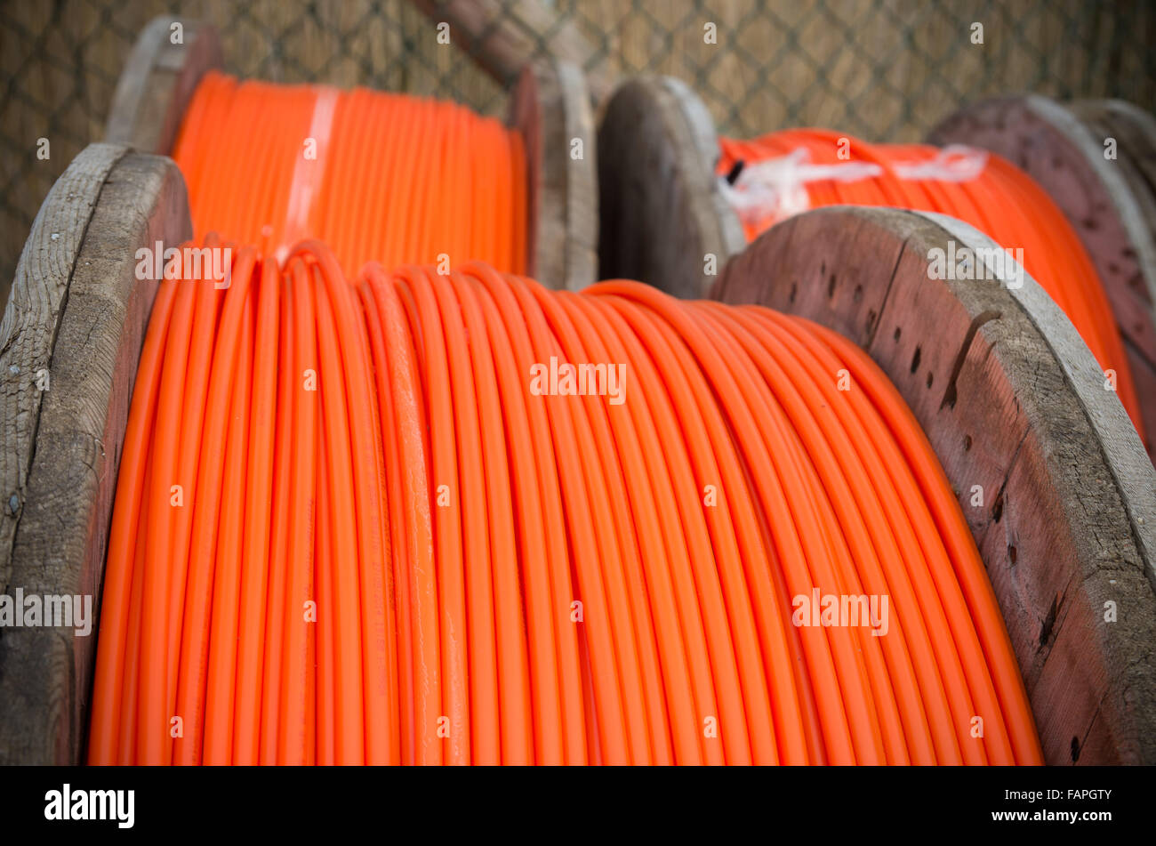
| larger camera distance the wooden cable drum at <528, 112> or the orange fiber cable coil at <518, 507> | the wooden cable drum |
| est. distance pixel <306, 698> to the orange fiber cable coil at <518, 507> | 19 cm |
| the wooden cable drum at <528, 112> / pixel <986, 585> distance | 91 cm |
| pixel <839, 568> z distance from camera | 102 cm |
| pixel <306, 698> z distance from camera | 96 cm |
